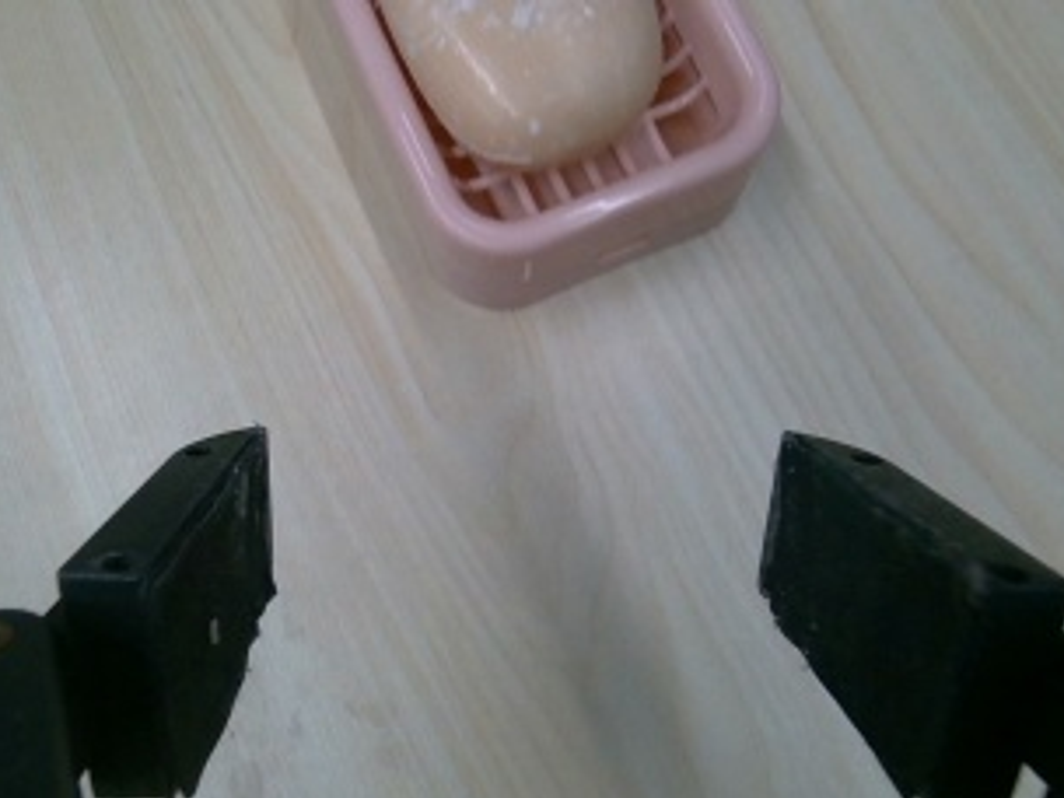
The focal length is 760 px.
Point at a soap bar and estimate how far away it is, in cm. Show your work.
Position in the image: (533, 71)
Opposite edges: (418, 84), (656, 84)
Size in the image = 656 - 418 = 238 px
Real size ≈ 5.2 cm
Distance = focal length · real size / size in the image = 760 · 5.2 / 238 = 16.6 cm
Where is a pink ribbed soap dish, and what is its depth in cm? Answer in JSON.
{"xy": [509, 232], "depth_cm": 16.4}
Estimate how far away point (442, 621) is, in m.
0.18
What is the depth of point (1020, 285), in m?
0.19
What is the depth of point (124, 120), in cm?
21.4
